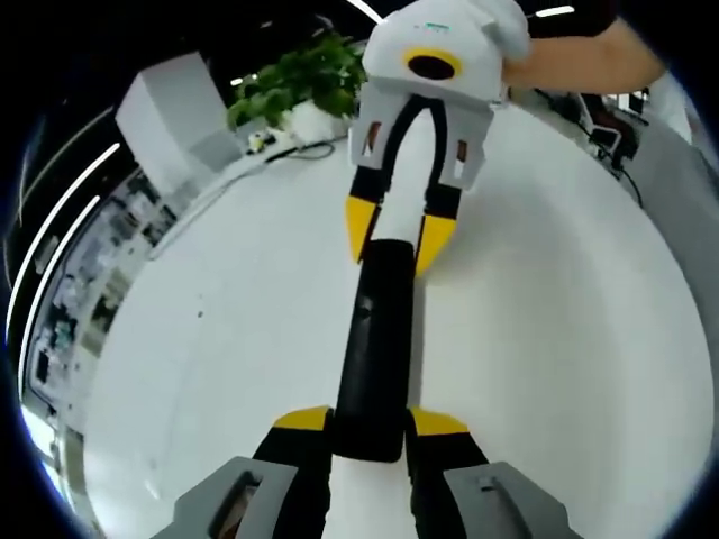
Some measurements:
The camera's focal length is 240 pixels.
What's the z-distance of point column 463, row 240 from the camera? roughly 0.20 metres
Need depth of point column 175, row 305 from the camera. roughly 0.28 metres
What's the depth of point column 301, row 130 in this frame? roughly 0.52 metres
